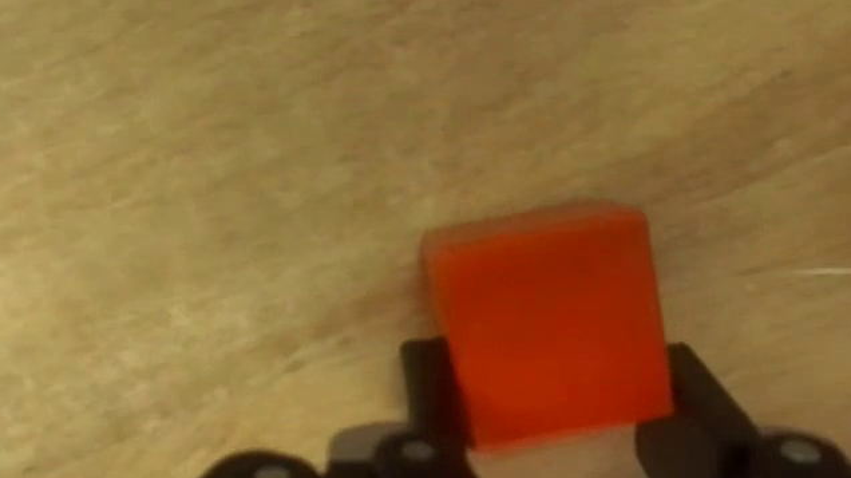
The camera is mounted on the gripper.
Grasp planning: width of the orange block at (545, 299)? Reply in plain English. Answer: For the orange block at (545, 299), the width is 3.2 centimetres.
